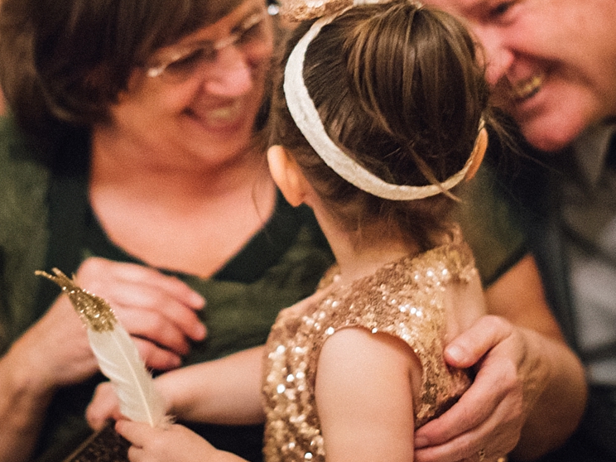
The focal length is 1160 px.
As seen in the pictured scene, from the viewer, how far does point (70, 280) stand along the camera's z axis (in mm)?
1239

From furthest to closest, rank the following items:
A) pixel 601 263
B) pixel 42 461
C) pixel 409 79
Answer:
pixel 601 263 → pixel 42 461 → pixel 409 79

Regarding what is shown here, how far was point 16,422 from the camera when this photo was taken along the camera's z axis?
145 centimetres

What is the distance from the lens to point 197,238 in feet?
4.96

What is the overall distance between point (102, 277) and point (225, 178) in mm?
233

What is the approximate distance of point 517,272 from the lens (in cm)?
153

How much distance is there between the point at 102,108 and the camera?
1.49 metres

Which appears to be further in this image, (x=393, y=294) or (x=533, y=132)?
(x=533, y=132)

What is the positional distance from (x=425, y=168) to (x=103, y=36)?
18.8 inches

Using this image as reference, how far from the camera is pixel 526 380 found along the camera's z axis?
1380 mm

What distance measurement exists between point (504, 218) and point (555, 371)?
0.66 ft

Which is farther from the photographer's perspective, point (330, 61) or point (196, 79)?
point (196, 79)

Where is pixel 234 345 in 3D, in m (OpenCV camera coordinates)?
(-0.09, 0.14, 1.43)

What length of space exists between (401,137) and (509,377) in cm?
31

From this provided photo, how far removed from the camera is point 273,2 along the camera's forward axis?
147cm

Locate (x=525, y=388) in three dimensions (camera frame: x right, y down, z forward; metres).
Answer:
(0.25, 0.18, 1.38)

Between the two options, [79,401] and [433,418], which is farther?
[79,401]

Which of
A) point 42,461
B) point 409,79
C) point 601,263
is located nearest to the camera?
point 409,79

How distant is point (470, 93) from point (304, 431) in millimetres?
392

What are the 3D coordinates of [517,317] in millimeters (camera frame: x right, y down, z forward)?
(269, 110, 1523)

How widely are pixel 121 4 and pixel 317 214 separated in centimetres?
37

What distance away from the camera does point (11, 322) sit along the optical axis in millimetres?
1554

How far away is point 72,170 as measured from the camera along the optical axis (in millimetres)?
1554
